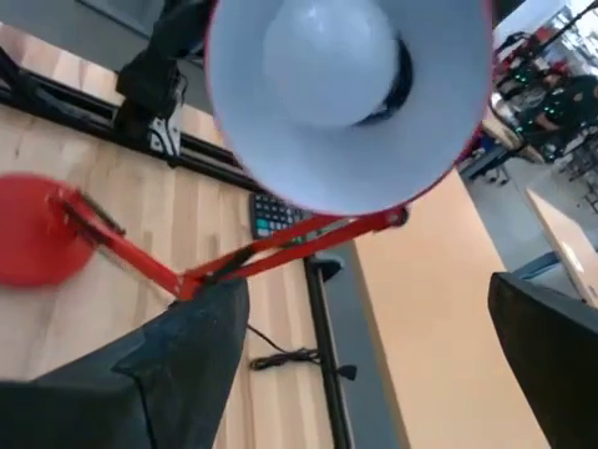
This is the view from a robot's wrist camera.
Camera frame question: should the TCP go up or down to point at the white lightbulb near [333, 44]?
Up
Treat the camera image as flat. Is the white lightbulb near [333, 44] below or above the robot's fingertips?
Above
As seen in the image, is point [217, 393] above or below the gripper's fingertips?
Below
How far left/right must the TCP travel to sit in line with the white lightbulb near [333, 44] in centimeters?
Left by 1.0 centimetres
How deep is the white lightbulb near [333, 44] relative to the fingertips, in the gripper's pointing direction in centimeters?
About 9.3 centimetres
